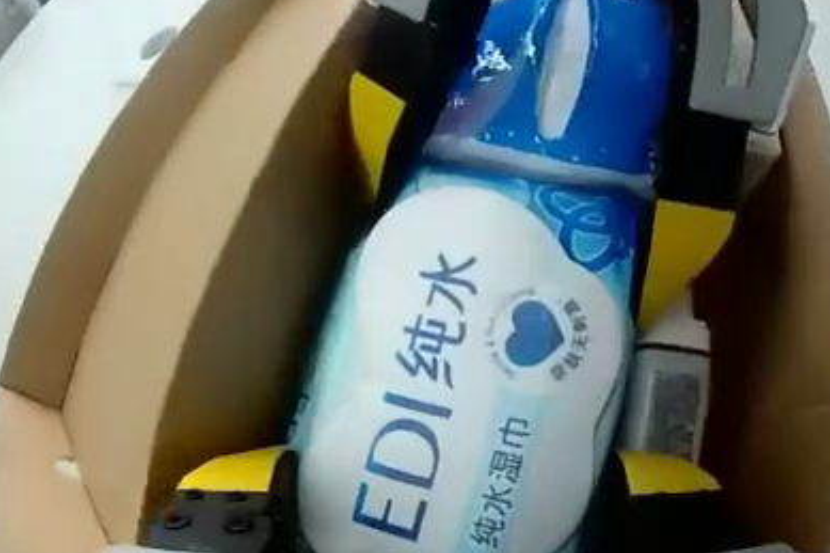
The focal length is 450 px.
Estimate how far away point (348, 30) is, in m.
0.126
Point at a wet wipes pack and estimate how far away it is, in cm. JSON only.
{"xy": [459, 406], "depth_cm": 10.0}
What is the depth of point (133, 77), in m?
0.278
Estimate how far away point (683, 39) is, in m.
0.078
